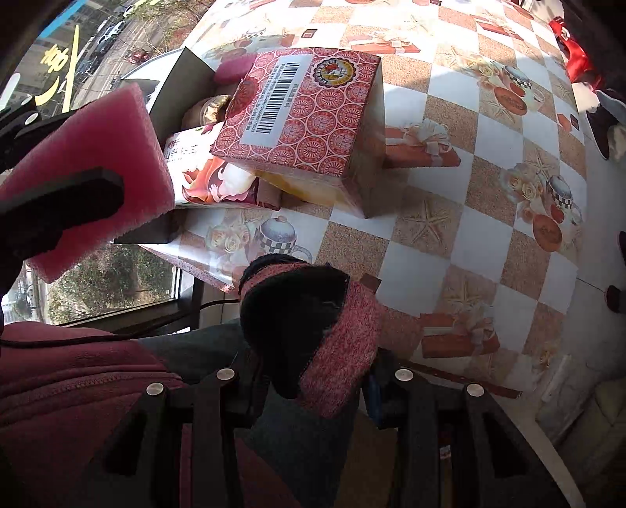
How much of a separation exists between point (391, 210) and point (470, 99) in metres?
0.185

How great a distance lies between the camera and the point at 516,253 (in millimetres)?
194

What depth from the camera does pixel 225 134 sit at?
11.0cm

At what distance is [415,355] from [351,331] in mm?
182

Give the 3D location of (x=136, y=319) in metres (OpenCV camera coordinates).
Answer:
(-0.521, 0.152, 0.547)

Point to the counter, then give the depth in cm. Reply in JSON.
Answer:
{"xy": [462, 203], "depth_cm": 21.0}

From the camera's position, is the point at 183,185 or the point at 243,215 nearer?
the point at 183,185

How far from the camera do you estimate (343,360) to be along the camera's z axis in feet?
0.263

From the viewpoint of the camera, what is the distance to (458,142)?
20.4 centimetres

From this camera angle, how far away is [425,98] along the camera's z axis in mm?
208

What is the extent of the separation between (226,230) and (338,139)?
0.220m

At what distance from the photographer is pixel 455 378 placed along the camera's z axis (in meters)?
0.213

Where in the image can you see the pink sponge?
(120, 140)

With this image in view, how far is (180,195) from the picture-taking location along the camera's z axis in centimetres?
22.5

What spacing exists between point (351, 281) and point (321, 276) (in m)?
0.014

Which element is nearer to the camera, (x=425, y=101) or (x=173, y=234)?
(x=425, y=101)

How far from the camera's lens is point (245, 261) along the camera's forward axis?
0.273 metres

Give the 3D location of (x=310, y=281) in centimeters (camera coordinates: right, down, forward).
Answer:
(-0.2, 0.6, 9.3)

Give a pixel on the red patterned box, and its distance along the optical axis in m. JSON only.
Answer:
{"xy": [305, 113], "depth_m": 0.097}

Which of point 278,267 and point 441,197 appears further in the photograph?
point 441,197
